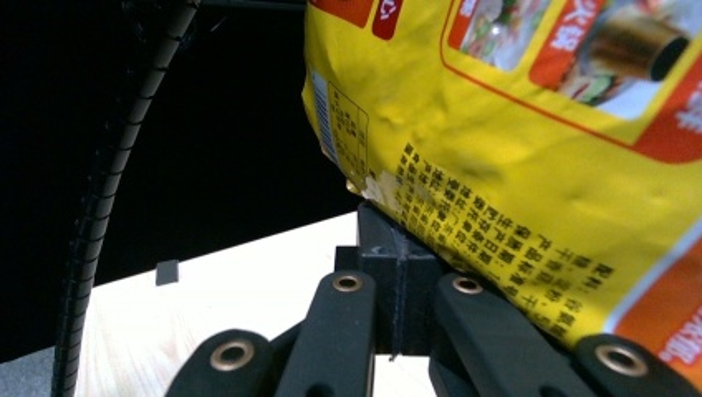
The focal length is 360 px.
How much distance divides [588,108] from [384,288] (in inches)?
2.00

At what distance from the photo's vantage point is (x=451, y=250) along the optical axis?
7.1 centimetres

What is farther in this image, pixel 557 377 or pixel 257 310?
pixel 257 310

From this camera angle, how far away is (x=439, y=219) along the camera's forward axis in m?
0.071

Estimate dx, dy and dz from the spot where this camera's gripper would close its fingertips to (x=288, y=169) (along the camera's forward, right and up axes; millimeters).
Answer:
(730, -152, 74)

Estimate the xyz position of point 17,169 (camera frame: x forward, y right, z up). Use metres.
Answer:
(0.652, -0.608, 0.053)

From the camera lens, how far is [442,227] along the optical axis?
71 mm

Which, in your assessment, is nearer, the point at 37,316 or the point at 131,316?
the point at 131,316

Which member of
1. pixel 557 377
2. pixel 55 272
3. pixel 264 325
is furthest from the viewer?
pixel 55 272

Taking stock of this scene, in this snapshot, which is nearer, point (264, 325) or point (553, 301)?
point (553, 301)

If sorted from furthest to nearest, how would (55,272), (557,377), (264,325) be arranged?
1. (55,272)
2. (264,325)
3. (557,377)

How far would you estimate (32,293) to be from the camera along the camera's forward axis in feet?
2.594

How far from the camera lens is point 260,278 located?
0.373 m

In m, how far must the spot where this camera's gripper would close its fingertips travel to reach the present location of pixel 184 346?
0.253

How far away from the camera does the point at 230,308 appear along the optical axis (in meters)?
0.331

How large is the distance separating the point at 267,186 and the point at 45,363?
0.847 m

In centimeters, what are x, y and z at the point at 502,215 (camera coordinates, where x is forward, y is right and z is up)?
(6.0, 2.5, -0.3)

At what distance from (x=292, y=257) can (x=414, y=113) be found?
35.3cm

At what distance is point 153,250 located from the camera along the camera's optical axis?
774 mm

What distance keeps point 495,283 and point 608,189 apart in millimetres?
25

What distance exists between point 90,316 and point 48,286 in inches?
25.64

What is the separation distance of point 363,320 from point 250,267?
0.352 metres

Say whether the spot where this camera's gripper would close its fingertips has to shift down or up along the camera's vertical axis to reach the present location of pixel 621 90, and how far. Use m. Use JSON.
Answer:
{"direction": "up", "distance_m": 0.021}

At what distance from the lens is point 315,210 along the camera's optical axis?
2.983ft

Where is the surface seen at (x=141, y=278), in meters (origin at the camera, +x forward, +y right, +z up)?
(0.372, -0.217, -0.084)

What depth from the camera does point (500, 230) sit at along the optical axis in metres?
0.061

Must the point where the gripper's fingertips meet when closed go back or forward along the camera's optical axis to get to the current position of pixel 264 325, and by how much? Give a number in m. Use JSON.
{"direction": "forward", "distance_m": 0.198}
